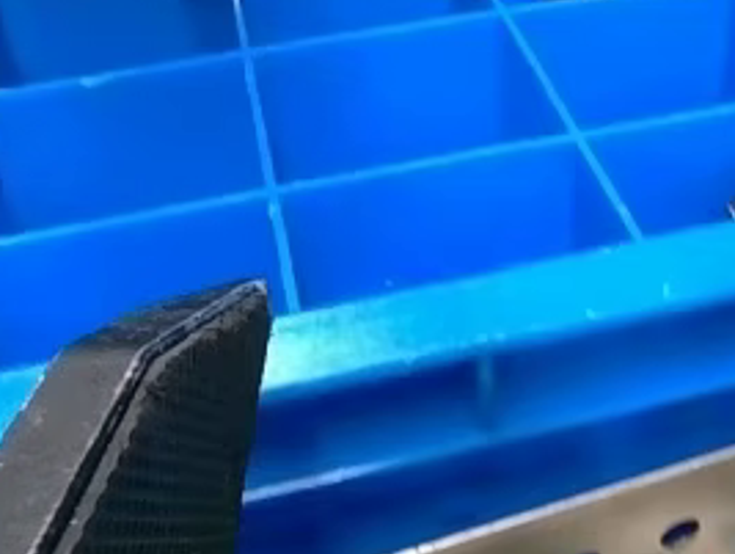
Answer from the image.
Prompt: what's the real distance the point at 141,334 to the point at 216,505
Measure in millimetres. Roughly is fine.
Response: approximately 15 millimeters

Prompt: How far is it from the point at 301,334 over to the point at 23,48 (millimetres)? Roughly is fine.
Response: approximately 142 millimeters

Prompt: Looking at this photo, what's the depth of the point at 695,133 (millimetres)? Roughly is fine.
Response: approximately 184 millimeters

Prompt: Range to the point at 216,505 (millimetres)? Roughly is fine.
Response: approximately 89 millimeters

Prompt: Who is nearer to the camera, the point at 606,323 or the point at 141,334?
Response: the point at 141,334

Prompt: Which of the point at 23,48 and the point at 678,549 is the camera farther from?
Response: the point at 23,48

